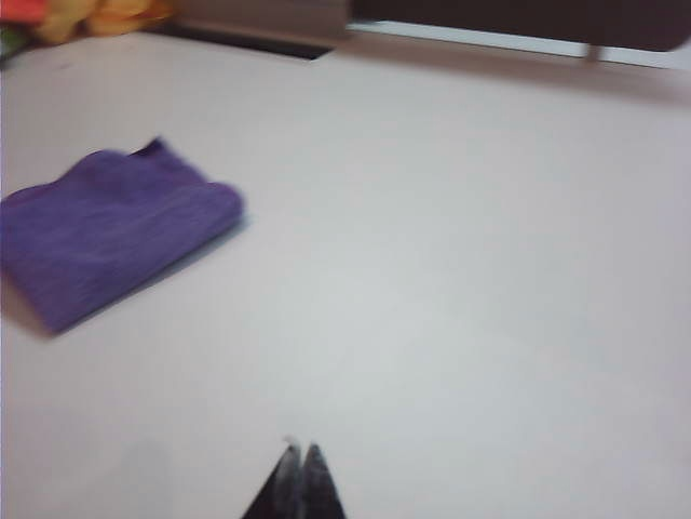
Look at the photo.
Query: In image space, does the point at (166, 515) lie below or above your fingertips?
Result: In the photo, the point at (166, 515) is below the fingertips.
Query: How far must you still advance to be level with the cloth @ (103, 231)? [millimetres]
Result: The cloth @ (103, 231) is 241mm ahead.
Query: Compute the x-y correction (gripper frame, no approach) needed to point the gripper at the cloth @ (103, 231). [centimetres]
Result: Shift 17.2cm to the left and 8.5cm down.
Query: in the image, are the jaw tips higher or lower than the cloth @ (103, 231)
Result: The jaw tips are lower in the image.
